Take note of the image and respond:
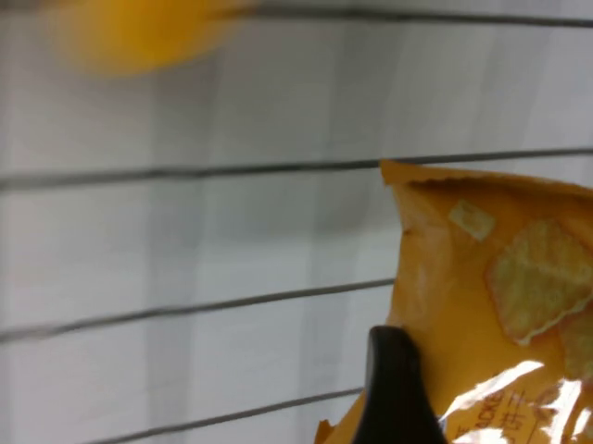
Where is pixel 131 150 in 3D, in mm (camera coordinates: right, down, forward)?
(-44, -22, 152)

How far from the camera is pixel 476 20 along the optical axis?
0.564 ft

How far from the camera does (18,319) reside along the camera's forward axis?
0.156m

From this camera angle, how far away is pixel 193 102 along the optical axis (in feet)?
0.502

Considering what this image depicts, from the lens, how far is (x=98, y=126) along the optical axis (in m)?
0.148

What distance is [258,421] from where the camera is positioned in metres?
0.191

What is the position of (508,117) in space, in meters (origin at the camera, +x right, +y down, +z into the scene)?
(0.071, -0.037, 0.186)

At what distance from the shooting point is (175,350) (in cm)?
17.4

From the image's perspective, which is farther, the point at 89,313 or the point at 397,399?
the point at 89,313

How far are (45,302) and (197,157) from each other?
58 mm

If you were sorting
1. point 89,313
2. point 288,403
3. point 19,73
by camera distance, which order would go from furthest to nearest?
1. point 288,403
2. point 89,313
3. point 19,73

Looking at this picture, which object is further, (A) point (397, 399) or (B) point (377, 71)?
(B) point (377, 71)

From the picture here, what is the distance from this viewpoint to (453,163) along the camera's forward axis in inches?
7.29

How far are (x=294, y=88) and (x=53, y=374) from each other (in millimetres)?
108

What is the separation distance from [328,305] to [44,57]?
4.34 inches

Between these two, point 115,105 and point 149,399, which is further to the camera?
point 149,399

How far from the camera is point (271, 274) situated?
176 millimetres

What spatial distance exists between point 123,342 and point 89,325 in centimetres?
1.1

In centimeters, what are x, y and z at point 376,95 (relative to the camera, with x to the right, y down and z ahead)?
(2.5, -4.1, 16.9)

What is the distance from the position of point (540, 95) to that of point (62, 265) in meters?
0.158

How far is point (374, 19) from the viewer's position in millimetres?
162

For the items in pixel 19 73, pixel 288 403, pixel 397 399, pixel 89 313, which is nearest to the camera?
pixel 397 399

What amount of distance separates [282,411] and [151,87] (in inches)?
4.49
